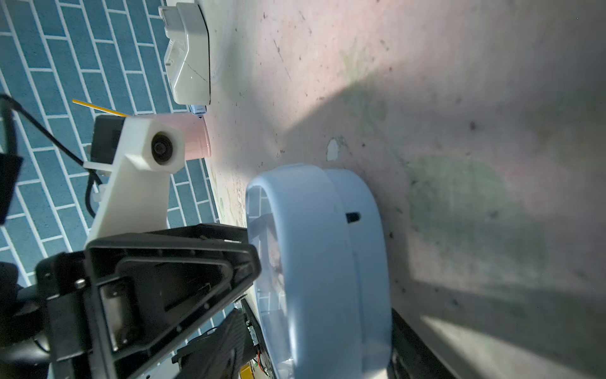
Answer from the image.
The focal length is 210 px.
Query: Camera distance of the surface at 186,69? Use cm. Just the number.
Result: 28.0
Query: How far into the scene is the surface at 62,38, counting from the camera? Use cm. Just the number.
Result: 45.6
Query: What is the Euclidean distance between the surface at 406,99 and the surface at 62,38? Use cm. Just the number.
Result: 73.2
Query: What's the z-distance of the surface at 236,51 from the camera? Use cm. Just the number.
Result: 19.1
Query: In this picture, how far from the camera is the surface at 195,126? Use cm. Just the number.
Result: 41.7
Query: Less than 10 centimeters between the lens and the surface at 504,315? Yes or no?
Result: yes
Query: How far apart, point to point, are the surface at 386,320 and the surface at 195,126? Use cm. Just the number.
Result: 45.2
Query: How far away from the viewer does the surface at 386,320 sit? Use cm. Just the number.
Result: 7.6
